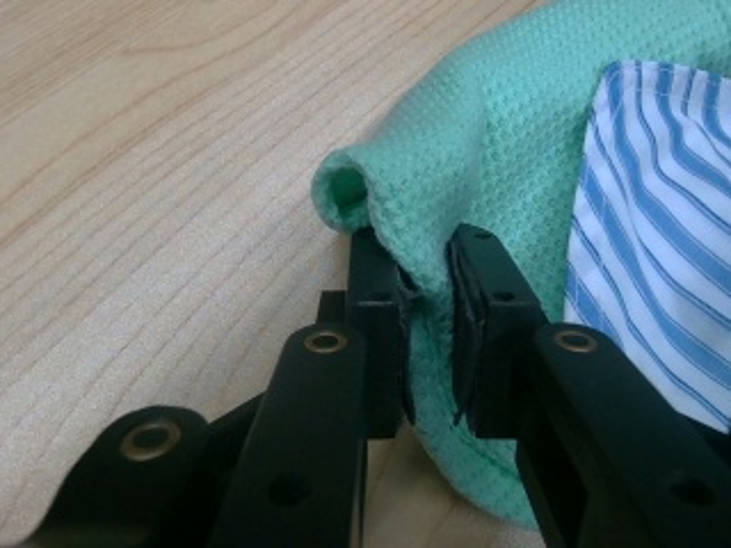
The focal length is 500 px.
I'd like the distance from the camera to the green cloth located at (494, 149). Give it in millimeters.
100
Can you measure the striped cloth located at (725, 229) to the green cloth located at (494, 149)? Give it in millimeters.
53
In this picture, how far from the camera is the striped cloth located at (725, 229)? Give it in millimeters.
102
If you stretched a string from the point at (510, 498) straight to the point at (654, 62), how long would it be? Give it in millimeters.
95
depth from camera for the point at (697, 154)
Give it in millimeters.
109
